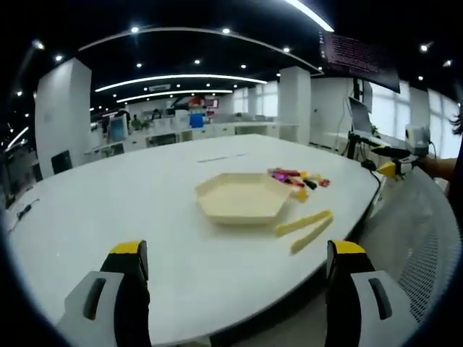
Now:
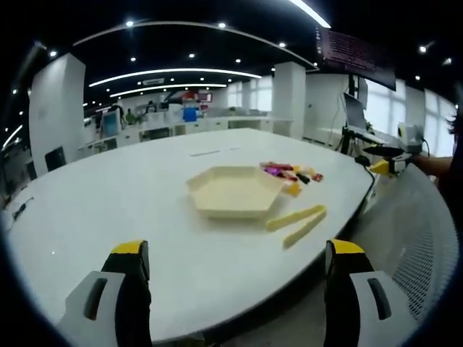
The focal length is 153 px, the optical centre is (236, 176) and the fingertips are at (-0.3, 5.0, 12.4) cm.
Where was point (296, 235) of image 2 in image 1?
[303, 240]
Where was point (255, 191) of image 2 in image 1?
[262, 197]
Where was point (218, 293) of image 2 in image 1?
[224, 298]
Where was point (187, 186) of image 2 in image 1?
[196, 192]
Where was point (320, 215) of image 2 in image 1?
[327, 220]
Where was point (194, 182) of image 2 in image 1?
[201, 188]
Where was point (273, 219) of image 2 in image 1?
[281, 225]
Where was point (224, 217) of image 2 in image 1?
[232, 223]
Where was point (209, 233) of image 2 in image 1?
[216, 238]
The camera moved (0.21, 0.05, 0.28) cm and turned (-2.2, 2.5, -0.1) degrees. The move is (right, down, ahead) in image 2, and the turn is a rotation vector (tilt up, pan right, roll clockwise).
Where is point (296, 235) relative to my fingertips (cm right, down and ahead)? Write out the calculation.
In image 1: (303, 240)
Lens distortion: too large to triangulate
Estimated depth ≈ 22.3 cm
Right of the camera ≈ 9.7 cm
Down from the camera ≈ 9.6 cm
Offset = (right, down, depth) - fingertips = (9.7, 9.6, 22.3) - (-0.3, 5.0, 12.4) = (10.0, 4.6, 9.9) cm
Between the fingers? no
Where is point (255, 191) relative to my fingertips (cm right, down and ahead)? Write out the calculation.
In image 1: (262, 197)
Lens distortion: small
Without the rotation = (262, 197) rotated by (2.2, -2.5, 0.1) degrees = (255, 191)
Shift in x = 255 - 255 = 0 px, too small to triangulate
Estimated depth ≈ 36.0 cm
Right of the camera = (x - centre x) * depth / focal length = (255 - 236) * 36.0 / 153 = 4.5 cm
Down from the camera = (y - centre y) * depth / focal length = (191 - 176) * 36.0 / 153 = 3.5 cm
Offset = (right, down, depth) - fingertips = (4.5, 3.5, 36.0) - (-0.3, 5.0, 12.4) = (4.8, -1.5, 23.6) cm
Between the fingers? no
